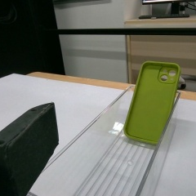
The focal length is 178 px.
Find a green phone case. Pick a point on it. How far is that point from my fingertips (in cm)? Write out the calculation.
Where the fingertips would meet: pixel (137, 108), depth ≈ 11.2 cm
Green phone case: pixel (153, 101), depth ≈ 32.2 cm
Ahead = object depth - fingertip depth = 32.2 - 11.2 = 21.0 cm
Right of the fingertips ≈ 4.4 cm
Down from the fingertips ≈ 0.1 cm
Total distance = √(ahead² + right² + down²) = √(21.0² + 4.4² + 0.1²) = 21.5 cm
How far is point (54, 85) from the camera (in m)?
0.578
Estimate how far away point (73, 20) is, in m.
1.641
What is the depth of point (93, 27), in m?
1.586
